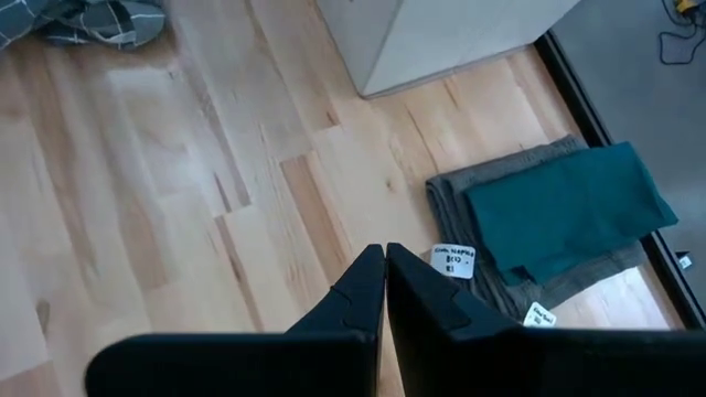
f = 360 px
Determine the physical width of the woven teal cloth located at (567, 210). [mm]
121 mm
In this picture, how far from the camera is the woven teal cloth located at (567, 210)? [mm]
416 mm
